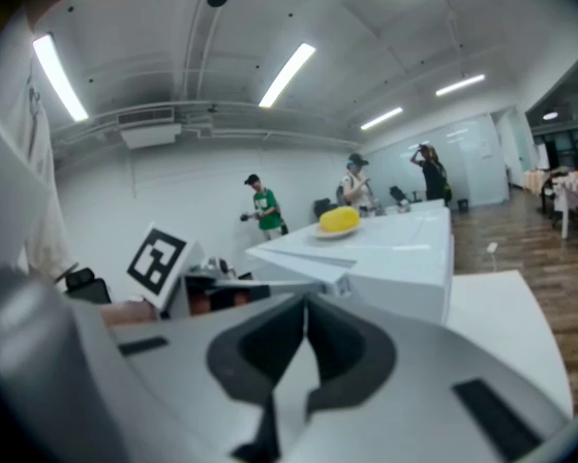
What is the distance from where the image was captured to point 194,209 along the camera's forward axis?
105.97 inches

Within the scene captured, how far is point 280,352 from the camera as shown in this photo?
81 mm

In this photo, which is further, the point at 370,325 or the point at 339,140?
the point at 339,140

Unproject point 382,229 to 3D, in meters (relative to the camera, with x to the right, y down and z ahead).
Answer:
(0.179, -0.001, 0.271)

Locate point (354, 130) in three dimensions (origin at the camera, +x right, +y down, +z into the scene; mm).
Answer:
(2316, -3657, 4692)

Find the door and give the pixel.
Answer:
(313, 265)

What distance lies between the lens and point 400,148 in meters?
3.71

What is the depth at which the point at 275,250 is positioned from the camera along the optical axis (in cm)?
36.7

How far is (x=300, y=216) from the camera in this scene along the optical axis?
379.6cm

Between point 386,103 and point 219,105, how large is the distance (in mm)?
4582

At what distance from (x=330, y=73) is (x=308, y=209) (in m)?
3.21

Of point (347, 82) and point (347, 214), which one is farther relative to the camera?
point (347, 82)

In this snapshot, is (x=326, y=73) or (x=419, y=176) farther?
(x=419, y=176)

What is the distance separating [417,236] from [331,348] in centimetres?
20.1

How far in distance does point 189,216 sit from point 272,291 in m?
3.10

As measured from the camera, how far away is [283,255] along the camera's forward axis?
12.73 inches

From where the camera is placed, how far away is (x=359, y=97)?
126.29 inches

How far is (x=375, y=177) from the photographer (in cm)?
468.2
